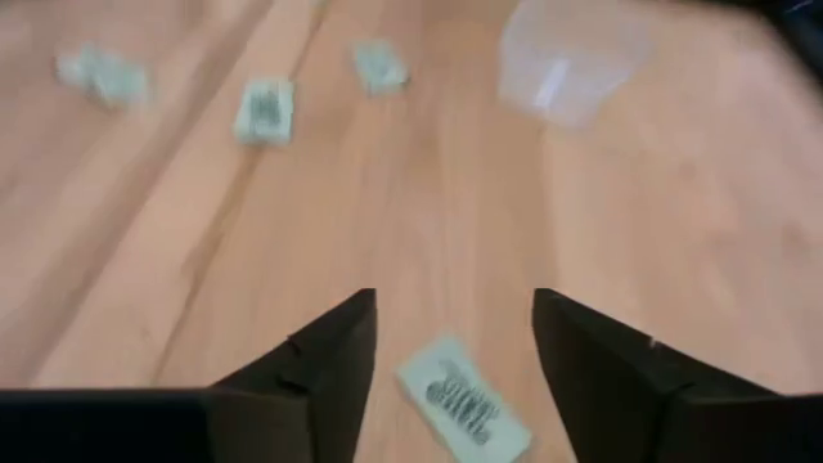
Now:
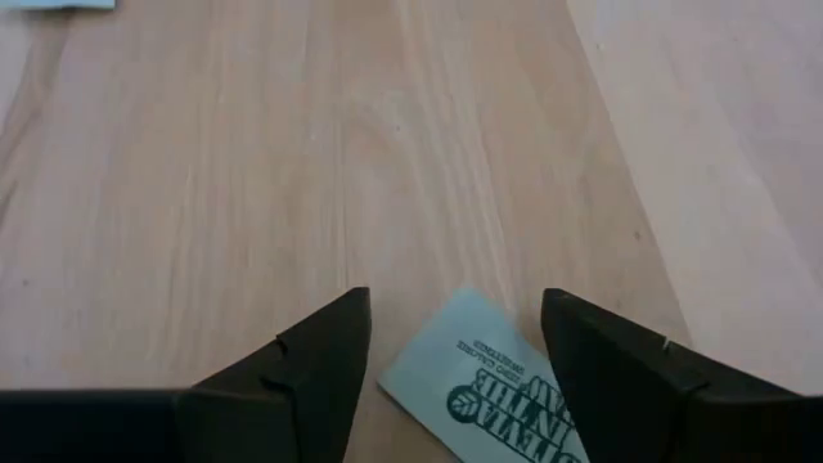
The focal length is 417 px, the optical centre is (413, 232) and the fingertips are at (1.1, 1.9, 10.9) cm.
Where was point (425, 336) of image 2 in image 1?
[420, 354]
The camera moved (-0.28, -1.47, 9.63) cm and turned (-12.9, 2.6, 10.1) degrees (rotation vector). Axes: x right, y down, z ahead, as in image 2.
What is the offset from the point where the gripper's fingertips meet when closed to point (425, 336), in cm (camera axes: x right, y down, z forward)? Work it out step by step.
In image 1: (420, 354)
Lens distortion: small
With the camera's turn undone = (420, 354) rotated by (12.9, -2.6, -10.1) degrees = (414, 256)
Shift in y = 256 - 336 = -80 px
Pixels from centre = 256 - 232 = 24 px
Depth = (focal length · move down - pixels from centre · move ahead) / shift = (417 · (-1.47) - 24 · 9.63) / (-80) = (-612.99 - 231.12) / (-80) = -844.11 / (-80) = 10.6 cm
Right of the camera = (x - centre x) · depth / focal length = (425 - 413) · 10.6 / 417 = 0.3 cm
Down from the camera = (y - centre y) · depth / focal length = (336 - 232) · 10.6 / 417 = 2.6 cm
Offset = (right, down, depth) - fingertips = (0.3, 2.6, 10.6) - (1.1, 1.9, 10.9) = (-0.8, 0.7, -0.3) cm
Between the fingers? yes
